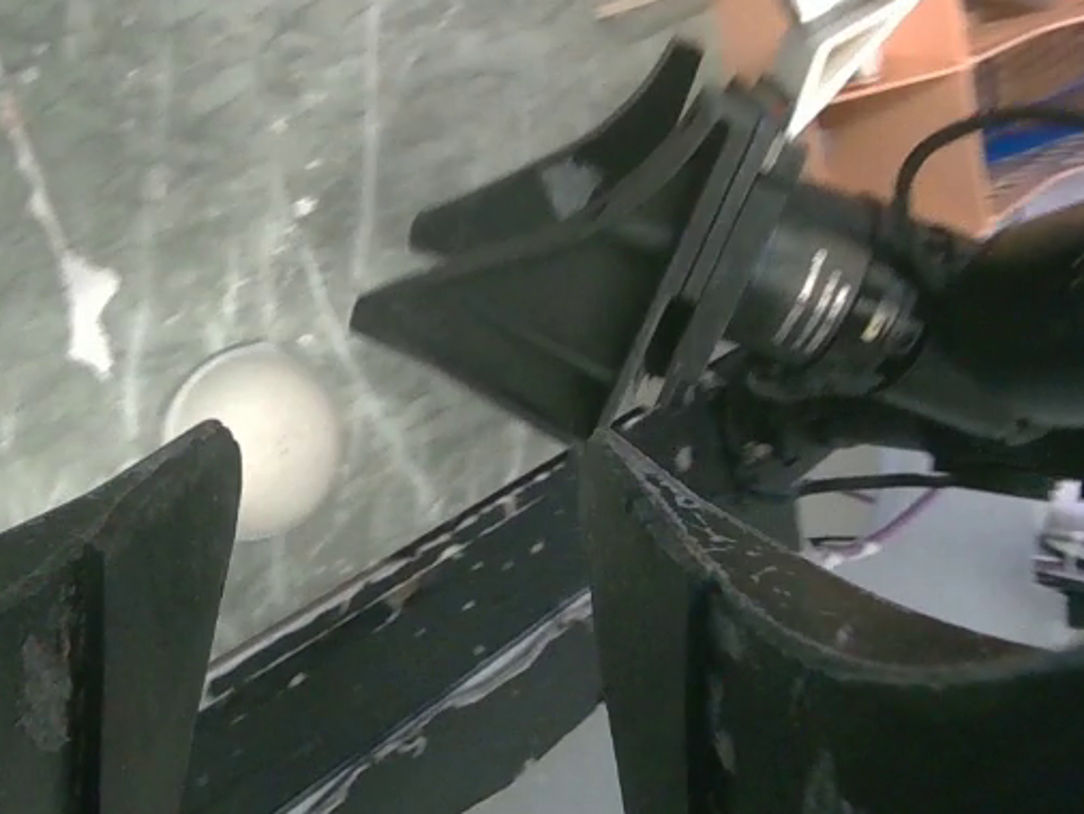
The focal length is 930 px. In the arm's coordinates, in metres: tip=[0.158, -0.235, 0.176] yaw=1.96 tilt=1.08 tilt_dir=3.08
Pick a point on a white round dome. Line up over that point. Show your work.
White round dome: at (249, 388)
Going straight down, the gripper lands at: (77, 396)
Error right in the picture: about 0.056 m
Error up in the picture: about 0.001 m
Picture right, in the arm's axes = (cos(yaw), sin(yaw)) = (cos(1.96), sin(1.96)) = (-0.379, 0.925)
Picture up, in the arm's axes = (-sin(yaw), cos(yaw)) = (-0.925, -0.379)
Move = error right * picture right + error up * picture up = 0.056 * (-0.379, 0.925) + 0.001 * (-0.925, -0.379) = (-0.022, 0.051) m
New position = tip + move = (0.158, -0.235) + (-0.022, 0.051) = (0.136, -0.184) m
Length of the move = sqrt((-0.022)^2 + 0.051^2) = 0.056 m
Lined up to begin with (within 0.02 m)? 0.056 >= 0.02, so no
